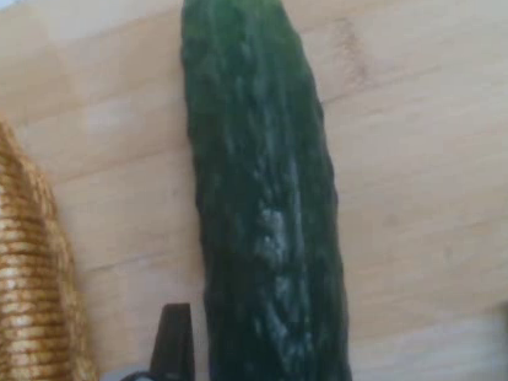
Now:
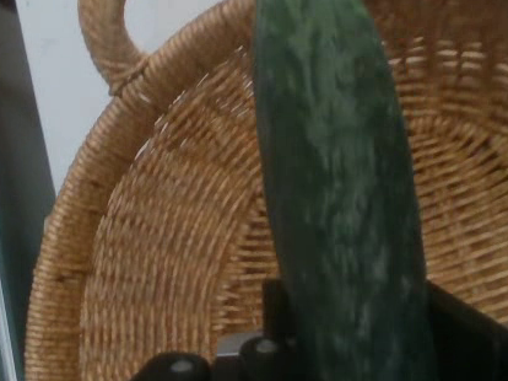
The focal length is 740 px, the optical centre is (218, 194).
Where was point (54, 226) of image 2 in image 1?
out of view
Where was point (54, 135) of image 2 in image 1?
out of view
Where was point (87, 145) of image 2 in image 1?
out of view
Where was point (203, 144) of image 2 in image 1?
out of view
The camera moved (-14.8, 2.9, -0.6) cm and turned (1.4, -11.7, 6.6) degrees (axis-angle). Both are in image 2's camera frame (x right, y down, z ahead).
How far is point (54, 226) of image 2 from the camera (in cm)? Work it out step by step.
Same point in image 1: out of view, so can't triangulate
Depth ≈ 30.5 cm
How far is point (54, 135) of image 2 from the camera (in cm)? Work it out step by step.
Same point in image 1: out of view, so can't triangulate
Depth ≈ 40.3 cm
